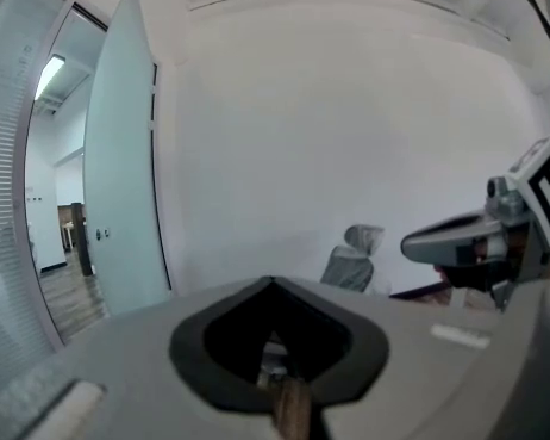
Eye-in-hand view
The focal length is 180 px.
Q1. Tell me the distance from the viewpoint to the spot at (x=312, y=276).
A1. 4 feet

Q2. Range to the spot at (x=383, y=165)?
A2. 4 feet

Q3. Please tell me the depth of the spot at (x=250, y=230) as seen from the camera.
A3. 4 feet

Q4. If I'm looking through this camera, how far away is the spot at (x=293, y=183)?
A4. 4 feet

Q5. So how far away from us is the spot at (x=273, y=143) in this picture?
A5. 4 feet

